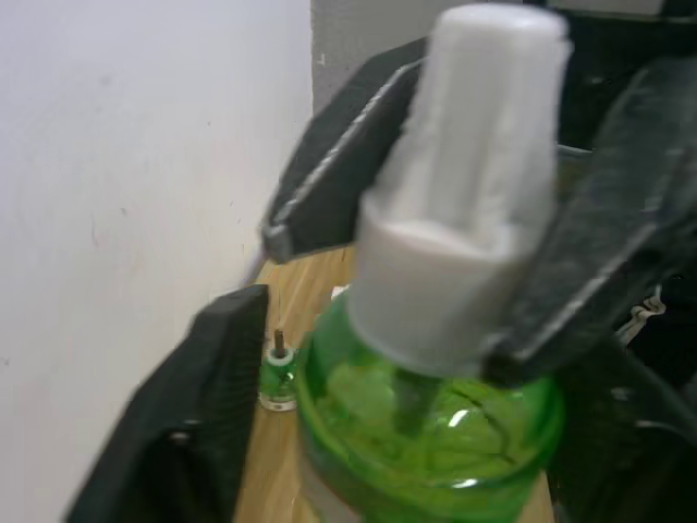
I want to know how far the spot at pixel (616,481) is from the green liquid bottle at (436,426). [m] Between the spot at pixel (616,481) and the green liquid bottle at (436,426), the distance is 0.027 metres.
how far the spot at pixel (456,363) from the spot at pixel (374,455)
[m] In the real scene, the spot at pixel (456,363) and the spot at pixel (374,455) are separated by 0.022 metres, point to point.
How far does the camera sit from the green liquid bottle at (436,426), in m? Along the camera's viewing axis, the green liquid bottle at (436,426) is 0.074 metres out.
